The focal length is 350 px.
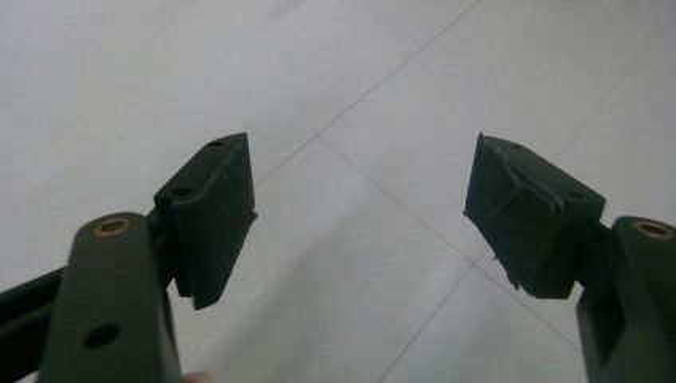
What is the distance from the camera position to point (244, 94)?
0.18 m

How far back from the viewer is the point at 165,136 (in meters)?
0.17

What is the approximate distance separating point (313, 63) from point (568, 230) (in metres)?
0.16

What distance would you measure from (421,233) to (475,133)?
0.200 ft

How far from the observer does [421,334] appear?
0.13 metres

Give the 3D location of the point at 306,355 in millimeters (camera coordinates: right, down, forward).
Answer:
(-12, 60, 128)

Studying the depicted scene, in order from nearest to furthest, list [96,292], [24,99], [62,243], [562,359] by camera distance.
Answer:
[96,292] → [562,359] → [62,243] → [24,99]

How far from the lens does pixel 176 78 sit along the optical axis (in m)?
0.19

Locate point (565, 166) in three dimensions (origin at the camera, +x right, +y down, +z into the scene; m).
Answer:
(0.106, -0.012, 0.161)

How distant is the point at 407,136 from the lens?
0.17 m

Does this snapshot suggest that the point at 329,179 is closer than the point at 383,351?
No

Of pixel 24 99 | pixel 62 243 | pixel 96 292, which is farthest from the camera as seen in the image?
pixel 24 99

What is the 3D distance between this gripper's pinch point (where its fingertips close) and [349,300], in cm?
5.6

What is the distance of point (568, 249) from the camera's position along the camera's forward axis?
0.08 meters

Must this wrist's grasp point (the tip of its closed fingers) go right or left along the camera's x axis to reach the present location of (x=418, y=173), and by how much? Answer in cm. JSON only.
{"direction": "right", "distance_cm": 3.3}

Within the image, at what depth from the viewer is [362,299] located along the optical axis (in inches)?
5.37

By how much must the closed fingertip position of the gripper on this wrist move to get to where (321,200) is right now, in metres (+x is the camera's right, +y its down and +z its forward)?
(-0.012, 0.008, 0.048)

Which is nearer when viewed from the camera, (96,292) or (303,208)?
(96,292)

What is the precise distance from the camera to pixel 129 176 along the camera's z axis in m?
0.16

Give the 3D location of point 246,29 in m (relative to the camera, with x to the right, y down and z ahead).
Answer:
(-0.055, -0.097, 0.207)

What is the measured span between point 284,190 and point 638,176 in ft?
0.54

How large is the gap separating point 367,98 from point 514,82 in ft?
0.26

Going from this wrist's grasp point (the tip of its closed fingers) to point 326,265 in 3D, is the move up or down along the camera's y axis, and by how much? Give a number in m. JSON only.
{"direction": "down", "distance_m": 0.035}

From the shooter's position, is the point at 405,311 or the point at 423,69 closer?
the point at 405,311

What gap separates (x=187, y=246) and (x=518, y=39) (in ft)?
0.69

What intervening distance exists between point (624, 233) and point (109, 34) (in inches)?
10.29

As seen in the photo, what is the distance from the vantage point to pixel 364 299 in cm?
13.6
